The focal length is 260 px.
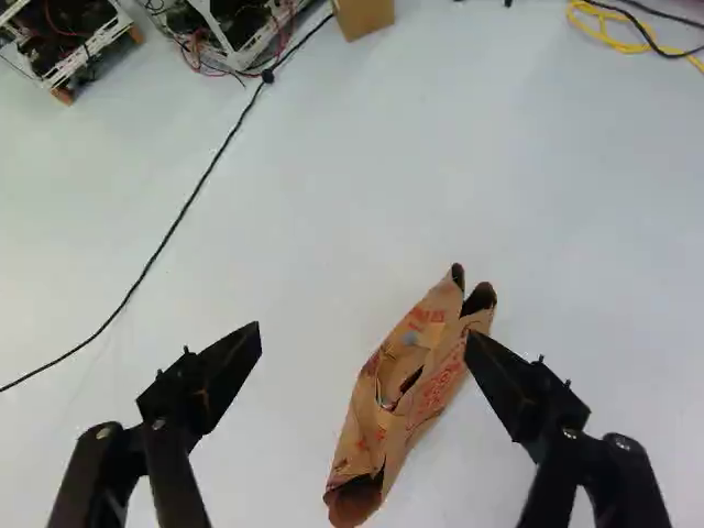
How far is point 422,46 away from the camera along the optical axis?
3.043 feet

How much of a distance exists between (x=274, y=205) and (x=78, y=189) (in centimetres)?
90.9

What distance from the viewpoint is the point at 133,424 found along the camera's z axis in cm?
73.6

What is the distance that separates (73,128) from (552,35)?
2014 mm

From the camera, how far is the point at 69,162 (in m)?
1.102

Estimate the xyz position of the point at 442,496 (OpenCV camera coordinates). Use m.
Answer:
(0.179, 0.494, 0.572)

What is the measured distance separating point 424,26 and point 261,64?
64.1cm

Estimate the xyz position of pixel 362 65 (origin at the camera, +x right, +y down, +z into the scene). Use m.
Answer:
(0.002, -0.763, 0.951)

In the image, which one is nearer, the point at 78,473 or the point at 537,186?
the point at 78,473

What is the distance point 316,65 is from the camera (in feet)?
3.252

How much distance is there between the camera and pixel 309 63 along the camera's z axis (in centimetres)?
100.0

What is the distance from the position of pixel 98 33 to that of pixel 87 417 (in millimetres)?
1637

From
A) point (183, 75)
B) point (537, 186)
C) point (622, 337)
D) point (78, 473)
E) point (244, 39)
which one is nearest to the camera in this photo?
point (78, 473)

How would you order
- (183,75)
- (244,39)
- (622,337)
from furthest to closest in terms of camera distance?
(183,75)
(244,39)
(622,337)

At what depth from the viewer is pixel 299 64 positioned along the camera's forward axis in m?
1.008

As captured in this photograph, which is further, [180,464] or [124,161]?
[124,161]

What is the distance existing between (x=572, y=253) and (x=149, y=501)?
128.8cm

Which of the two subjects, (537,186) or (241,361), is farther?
(537,186)

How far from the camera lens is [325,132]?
2.943ft

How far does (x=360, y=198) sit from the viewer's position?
804mm

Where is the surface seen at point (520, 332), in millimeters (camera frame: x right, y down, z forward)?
(385, 142, 633)

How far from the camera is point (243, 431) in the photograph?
68.0cm

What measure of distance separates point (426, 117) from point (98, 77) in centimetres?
164.0
